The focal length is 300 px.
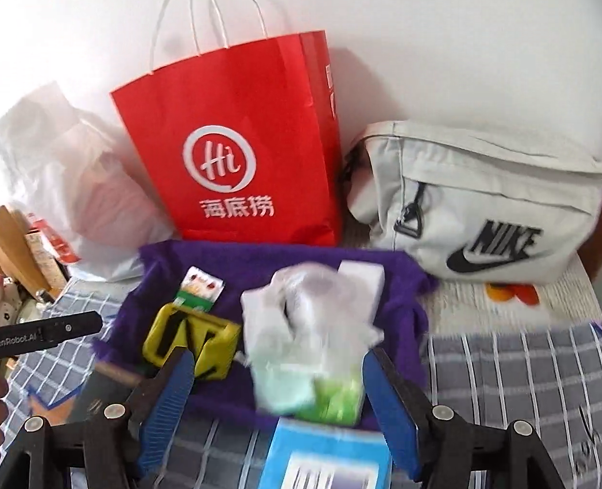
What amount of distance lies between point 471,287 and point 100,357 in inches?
17.68

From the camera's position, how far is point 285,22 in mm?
297

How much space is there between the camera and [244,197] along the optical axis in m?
0.338

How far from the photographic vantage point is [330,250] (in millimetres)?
352

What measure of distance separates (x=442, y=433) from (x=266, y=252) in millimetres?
324

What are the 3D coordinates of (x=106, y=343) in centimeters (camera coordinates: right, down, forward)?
(-22.4, 11.0, 27.7)

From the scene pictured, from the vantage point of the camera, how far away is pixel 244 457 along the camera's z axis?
0.216 m

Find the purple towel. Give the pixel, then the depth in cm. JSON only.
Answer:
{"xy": [399, 285], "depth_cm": 29.8}

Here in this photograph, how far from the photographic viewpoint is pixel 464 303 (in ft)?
1.011

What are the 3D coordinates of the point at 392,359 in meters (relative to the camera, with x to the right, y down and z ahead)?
(0.085, 0.102, 0.248)

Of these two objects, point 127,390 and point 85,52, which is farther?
point 85,52

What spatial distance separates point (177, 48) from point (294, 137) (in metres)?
0.241

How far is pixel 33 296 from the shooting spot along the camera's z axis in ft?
2.343

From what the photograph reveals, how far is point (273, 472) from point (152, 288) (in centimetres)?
28.8

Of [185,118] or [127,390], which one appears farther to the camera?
[185,118]

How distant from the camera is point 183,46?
0.323 m

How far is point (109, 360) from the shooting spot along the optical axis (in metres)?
0.260

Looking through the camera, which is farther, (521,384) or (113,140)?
(113,140)
